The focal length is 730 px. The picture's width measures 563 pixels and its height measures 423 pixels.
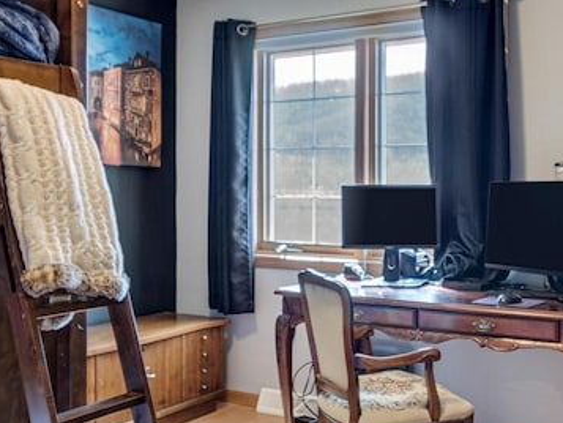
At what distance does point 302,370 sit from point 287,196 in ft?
3.17

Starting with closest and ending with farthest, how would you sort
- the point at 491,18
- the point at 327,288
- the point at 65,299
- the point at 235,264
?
the point at 65,299 → the point at 327,288 → the point at 491,18 → the point at 235,264

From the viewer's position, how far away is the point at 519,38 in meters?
3.34

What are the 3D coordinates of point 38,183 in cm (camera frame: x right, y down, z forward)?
(-62, -7, 190)

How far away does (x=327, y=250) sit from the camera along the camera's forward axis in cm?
399

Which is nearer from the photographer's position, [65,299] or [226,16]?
[65,299]

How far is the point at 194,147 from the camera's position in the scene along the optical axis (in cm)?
442

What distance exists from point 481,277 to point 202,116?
1.95 meters

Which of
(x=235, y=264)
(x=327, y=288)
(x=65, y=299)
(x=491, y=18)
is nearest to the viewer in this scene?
(x=65, y=299)

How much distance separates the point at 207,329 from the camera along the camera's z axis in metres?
4.14

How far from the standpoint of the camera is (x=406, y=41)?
371cm

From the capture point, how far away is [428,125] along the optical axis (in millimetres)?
3482

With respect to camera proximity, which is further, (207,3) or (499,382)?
(207,3)

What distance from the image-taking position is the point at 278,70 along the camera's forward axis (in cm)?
419

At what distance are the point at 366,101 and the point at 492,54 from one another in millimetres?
743

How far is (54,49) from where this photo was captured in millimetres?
2283

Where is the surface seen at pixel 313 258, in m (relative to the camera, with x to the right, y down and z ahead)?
(0.17, 0.25, 3.99)

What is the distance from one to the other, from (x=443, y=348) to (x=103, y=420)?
1682 mm

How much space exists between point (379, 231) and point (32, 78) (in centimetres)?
179

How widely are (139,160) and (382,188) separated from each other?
1.54m

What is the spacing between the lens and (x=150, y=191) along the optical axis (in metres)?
4.38

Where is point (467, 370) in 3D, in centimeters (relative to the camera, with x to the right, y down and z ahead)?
(90, 77, 351)

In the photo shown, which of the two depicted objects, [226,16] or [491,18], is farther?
[226,16]
